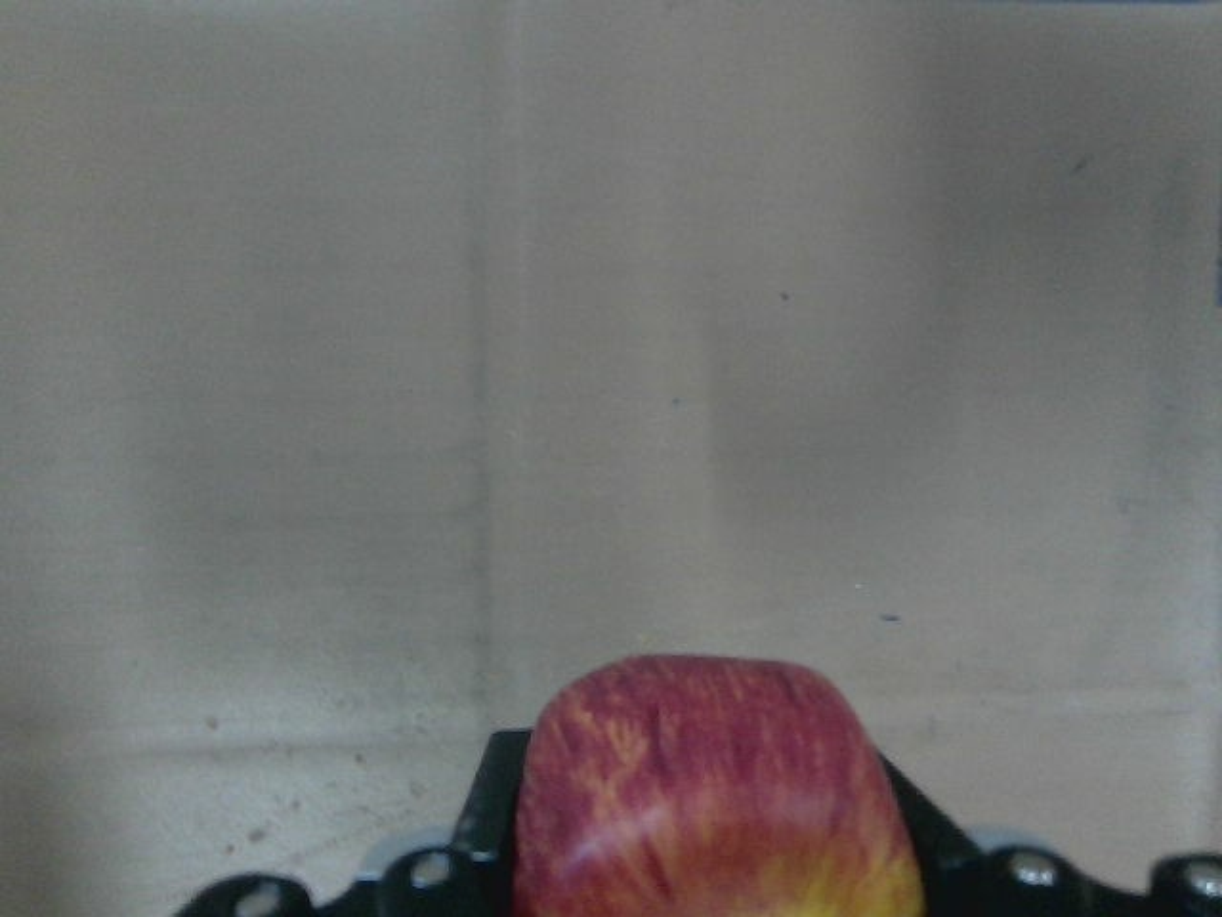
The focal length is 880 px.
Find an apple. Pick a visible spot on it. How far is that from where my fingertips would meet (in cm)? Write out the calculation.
Where the fingertips would meet: at (682, 784), depth ≈ 16.0 cm
Apple: at (697, 784), depth ≈ 11.1 cm
Forward = object depth - fingertip depth = 11.1 - 16.0 = -4.9 cm
Right of the fingertips ≈ -0.1 cm
Down from the fingertips ≈ -1.8 cm
Total distance = √(forward² + right² + down²) = √((-4.9)² + (-0.1)² + (-1.8)²) = 5.2 cm
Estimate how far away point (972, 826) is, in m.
0.297
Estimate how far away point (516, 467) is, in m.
0.280
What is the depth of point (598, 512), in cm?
28.3
